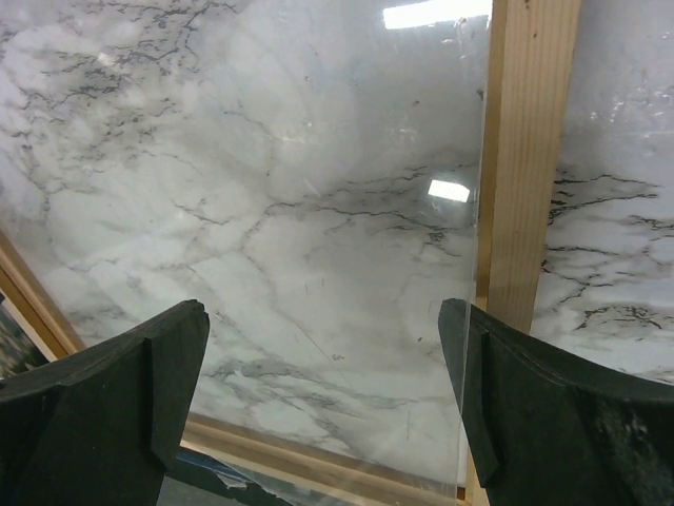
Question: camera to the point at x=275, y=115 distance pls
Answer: 14.8 cm

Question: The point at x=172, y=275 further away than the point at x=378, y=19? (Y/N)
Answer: Y

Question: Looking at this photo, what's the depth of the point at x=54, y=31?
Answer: 16.0 cm

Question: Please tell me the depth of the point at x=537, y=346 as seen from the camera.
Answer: 9.6 cm

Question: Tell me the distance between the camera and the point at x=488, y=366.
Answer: 10.4 cm

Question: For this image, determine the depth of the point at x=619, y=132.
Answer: 11.4 cm

